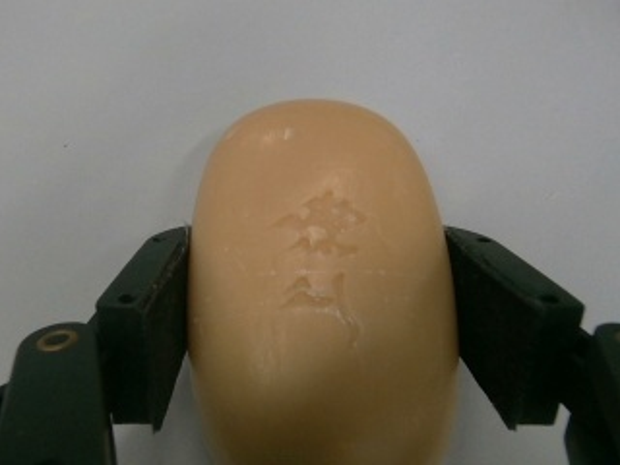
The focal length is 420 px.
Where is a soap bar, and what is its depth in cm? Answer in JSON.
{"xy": [324, 316], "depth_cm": 7.2}
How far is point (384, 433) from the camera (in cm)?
7.1
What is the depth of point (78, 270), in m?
0.11
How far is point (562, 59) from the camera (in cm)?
13.1
